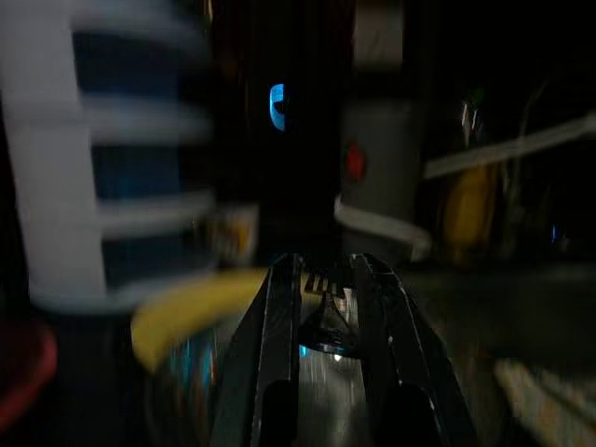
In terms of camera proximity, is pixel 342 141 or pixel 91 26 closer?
pixel 91 26

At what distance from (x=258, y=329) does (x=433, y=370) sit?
34 millimetres

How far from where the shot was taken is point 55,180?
37.7 cm

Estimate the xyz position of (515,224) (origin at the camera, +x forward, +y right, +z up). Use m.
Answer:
(0.628, 0.354, -0.009)

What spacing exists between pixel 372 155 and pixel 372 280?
0.463 meters

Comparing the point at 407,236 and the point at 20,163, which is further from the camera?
the point at 407,236

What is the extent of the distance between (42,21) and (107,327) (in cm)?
29.4

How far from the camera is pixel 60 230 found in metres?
0.387

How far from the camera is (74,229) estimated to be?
0.386 metres

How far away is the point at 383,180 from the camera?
1.763 ft

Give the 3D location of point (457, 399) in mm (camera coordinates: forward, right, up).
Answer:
(65, 27, -31)

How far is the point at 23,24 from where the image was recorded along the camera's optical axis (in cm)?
35.0

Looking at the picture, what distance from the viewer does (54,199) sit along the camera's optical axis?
15.03 inches

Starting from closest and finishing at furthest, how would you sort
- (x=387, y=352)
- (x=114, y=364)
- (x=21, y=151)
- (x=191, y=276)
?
(x=387, y=352) → (x=114, y=364) → (x=21, y=151) → (x=191, y=276)

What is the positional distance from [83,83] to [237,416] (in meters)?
0.407

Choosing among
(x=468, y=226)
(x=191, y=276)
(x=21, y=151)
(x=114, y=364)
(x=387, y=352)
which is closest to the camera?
(x=387, y=352)

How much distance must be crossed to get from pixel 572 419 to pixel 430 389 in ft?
1.919

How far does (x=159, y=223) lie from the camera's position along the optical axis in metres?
0.418

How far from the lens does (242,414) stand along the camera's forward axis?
2.46 inches

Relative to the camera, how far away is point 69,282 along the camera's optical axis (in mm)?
397

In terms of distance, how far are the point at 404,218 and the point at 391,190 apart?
0.049 m

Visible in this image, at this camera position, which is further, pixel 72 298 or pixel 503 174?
pixel 503 174

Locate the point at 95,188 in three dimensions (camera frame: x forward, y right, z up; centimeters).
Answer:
(38.3, -20.8, 3.1)
